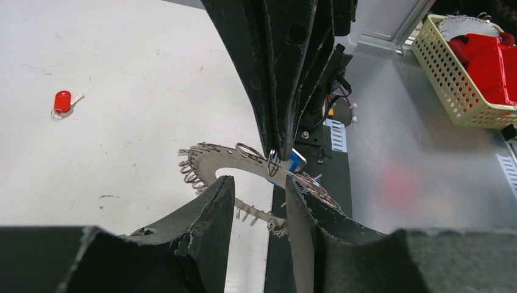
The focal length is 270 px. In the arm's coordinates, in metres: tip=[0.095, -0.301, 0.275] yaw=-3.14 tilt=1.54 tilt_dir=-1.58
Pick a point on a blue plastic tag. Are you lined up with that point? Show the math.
Blue plastic tag: at (297, 161)
Where the gripper would land, going straight down: (225, 278)
Offset right in the image ≈ 0.028 m
Offset up in the image ≈ 0.026 m
Image right, in the arm's axes = (cos(yaw), sin(yaw)) = (cos(-3.14), sin(-3.14)) = (-1.000, -0.002)
Image up, in the arm's axes = (-sin(yaw), cos(yaw)) = (0.002, -1.000)
Move = offset right × image right + offset up × image up = 0.028 × (-1.000, -0.002) + 0.026 × (0.002, -1.000) = (-0.028, -0.026) m
New position = tip + move = (0.095, -0.301) + (-0.028, -0.026) = (0.067, -0.327) m
Distance to move = √((-0.028)² + (-0.026)²) = 0.038 m
Lined up (within 0.02 m)? 0.038 ≥ 0.02, so no
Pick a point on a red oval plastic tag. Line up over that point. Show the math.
Red oval plastic tag: at (62, 101)
Where the gripper would land, going straight down: (225, 278)
Offset right in the image ≈ -0.284 m
Offset up in the image ≈ 0.239 m
Image right, in the arm's axes = (cos(yaw), sin(yaw)) = (cos(-3.14), sin(-3.14)) = (-1.000, -0.002)
Image up, in the arm's axes = (-sin(yaw), cos(yaw)) = (0.002, -1.000)
Move = offset right × image right + offset up × image up = -0.284 × (-1.000, -0.002) + 0.239 × (0.002, -1.000) = (0.284, -0.238) m
New position = tip + move = (0.095, -0.301) + (0.284, -0.238) = (0.379, -0.539) m
Distance to move = √(0.284² + (-0.238)²) = 0.371 m
Lined up already (within 0.02 m)? 0.371 ≥ 0.02, so no
